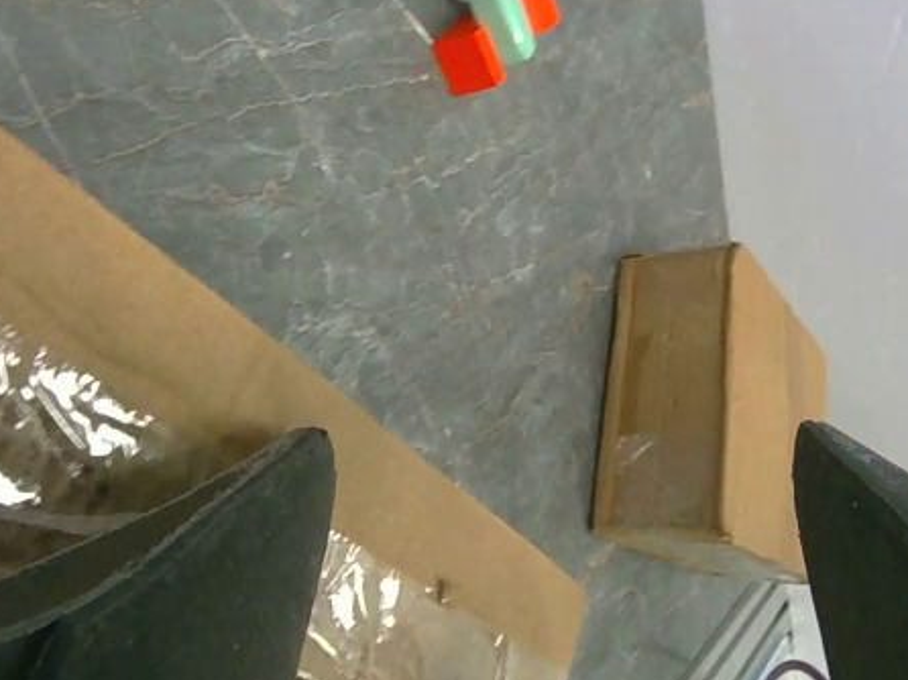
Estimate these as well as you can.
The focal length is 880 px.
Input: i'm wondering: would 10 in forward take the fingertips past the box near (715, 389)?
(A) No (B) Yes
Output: B
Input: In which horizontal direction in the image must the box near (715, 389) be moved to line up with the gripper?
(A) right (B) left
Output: B
